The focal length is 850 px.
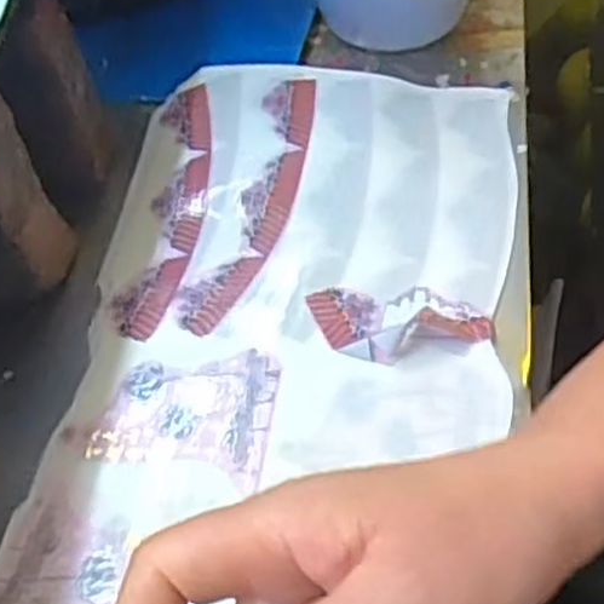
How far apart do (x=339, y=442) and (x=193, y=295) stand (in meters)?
0.137

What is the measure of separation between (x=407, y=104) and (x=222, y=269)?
17.5 centimetres

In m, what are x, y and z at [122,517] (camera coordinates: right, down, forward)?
(-0.086, 0.106, 0.425)

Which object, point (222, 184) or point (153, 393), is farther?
point (222, 184)

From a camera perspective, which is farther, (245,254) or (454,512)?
(245,254)

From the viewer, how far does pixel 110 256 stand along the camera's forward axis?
53.9 cm

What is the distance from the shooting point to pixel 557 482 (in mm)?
225

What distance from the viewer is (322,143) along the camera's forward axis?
557 mm

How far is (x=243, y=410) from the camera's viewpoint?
0.455 metres

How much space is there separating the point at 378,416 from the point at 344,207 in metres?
0.151

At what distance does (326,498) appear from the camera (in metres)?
0.227

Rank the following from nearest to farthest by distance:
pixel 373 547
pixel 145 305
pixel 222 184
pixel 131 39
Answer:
1. pixel 373 547
2. pixel 145 305
3. pixel 222 184
4. pixel 131 39

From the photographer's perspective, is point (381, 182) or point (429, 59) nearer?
point (381, 182)

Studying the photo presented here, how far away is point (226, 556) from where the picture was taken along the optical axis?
0.743 feet

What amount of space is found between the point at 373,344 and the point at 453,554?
0.251 meters

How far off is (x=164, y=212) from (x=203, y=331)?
10.0 cm

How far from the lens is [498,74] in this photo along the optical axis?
601mm

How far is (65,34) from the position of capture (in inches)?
20.92

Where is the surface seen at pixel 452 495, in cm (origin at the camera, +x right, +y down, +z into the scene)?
(4.0, 5.2, 22.3)

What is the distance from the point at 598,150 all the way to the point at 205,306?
0.738m

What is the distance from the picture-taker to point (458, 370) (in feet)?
1.474

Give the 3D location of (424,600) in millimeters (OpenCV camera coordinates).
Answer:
(31, 76, 207)

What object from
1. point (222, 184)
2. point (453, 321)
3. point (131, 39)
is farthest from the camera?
point (131, 39)
